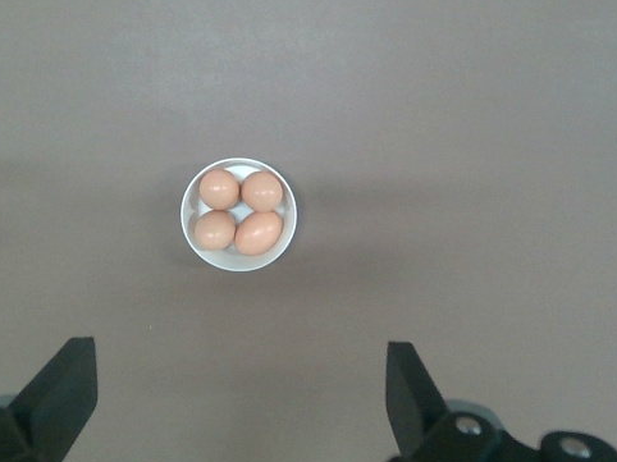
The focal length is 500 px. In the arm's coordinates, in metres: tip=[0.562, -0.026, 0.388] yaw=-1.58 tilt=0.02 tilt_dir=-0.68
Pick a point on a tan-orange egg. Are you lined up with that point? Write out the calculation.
Tan-orange egg: pixel (219, 184)
Where the gripper would land: (260, 199)
Offset right in the image ≈ -0.041 m
Offset up in the image ≈ 0.015 m
Image right, in the arm's axes = (cos(yaw), sin(yaw)) = (cos(-1.58), sin(-1.58)) = (-0.009, -1.000)
Image up, in the arm's axes = (-sin(yaw), cos(yaw)) = (1.000, -0.009)
Move = offset right × image right + offset up × image up = -0.041 × (-0.009, -1.000) + 0.015 × (1.000, -0.009) = (0.015, 0.041) m
New position = tip + move = (0.562, -0.026) + (0.015, 0.041) = (0.577, 0.015) m
Distance to move = √(0.015² + 0.041²) = 0.044 m
Lined up (within 0.02 m)? 0.044 ≥ 0.02, so no
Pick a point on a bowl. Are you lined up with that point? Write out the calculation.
Bowl: pixel (228, 260)
Where the gripper would land: (260, 199)
Offset right in the image ≈ -0.035 m
Offset up in the image ≈ -0.067 m
Image right, in the arm's axes = (cos(yaw), sin(yaw)) = (cos(-1.58), sin(-1.58)) = (-0.009, -1.000)
Image up, in the arm's axes = (-sin(yaw), cos(yaw)) = (1.000, -0.009)
Move = offset right × image right + offset up × image up = -0.035 × (-0.009, -1.000) + (-0.067) × (1.000, -0.009) = (-0.067, 0.036) m
New position = tip + move = (0.562, -0.026) + (-0.067, 0.036) = (0.495, 0.010) m
Distance to move = √((-0.067)² + 0.036²) = 0.076 m
Lined up (within 0.02 m)? 0.076 ≥ 0.02, so no
